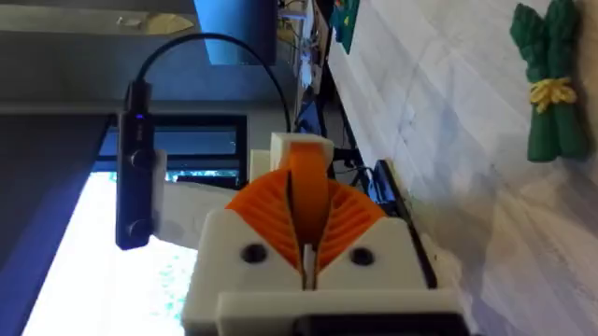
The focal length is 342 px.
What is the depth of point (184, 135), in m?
3.643
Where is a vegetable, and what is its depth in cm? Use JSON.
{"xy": [550, 85], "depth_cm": 19.5}
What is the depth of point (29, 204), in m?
2.651
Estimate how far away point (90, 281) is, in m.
2.422
